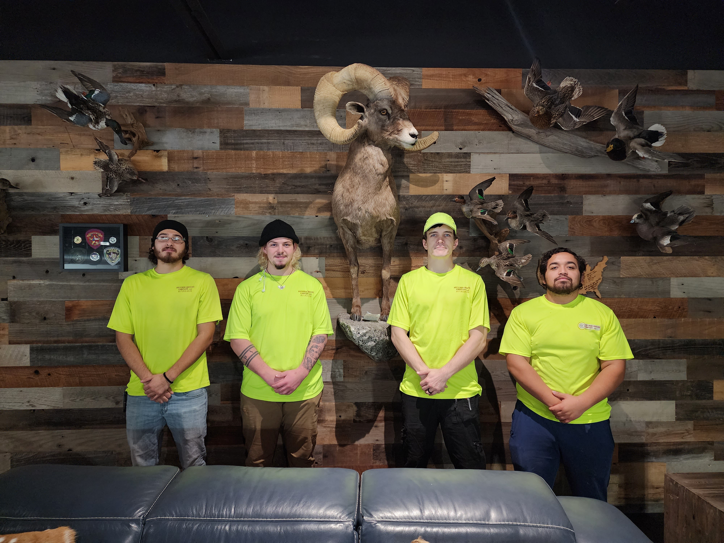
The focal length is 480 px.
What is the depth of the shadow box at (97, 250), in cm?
283.1
